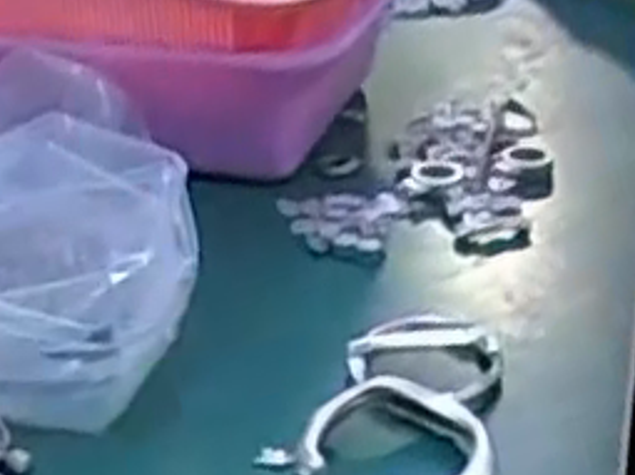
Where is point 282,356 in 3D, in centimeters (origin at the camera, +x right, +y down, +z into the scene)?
(-1.5, 4.9, 57.9)

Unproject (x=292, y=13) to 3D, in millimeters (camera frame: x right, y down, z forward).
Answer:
(-12, -100, 638)

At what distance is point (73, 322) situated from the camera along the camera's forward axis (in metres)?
0.499

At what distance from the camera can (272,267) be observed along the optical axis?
640 millimetres

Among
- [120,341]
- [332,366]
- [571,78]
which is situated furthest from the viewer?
[571,78]

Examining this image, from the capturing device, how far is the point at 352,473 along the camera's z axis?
51.1 centimetres

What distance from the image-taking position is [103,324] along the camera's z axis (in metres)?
0.505

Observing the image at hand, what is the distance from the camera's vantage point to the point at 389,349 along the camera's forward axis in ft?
1.838

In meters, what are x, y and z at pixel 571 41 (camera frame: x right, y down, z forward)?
(0.149, -0.117, 0.867)

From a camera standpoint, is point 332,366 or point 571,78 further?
point 571,78

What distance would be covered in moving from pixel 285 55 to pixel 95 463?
0.745 feet

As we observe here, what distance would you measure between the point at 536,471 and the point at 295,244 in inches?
5.76

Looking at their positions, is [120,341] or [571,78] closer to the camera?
[120,341]

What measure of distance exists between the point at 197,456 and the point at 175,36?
0.234 metres

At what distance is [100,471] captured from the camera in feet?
1.681

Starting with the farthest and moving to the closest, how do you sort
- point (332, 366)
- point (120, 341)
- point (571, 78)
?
point (571, 78), point (332, 366), point (120, 341)

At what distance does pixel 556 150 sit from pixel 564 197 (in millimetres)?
49

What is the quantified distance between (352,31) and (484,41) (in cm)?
20.2

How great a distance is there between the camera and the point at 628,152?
2.364ft

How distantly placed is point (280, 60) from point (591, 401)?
8.14 inches

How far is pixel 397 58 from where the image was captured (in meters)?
0.815

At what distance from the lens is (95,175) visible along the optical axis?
0.564m
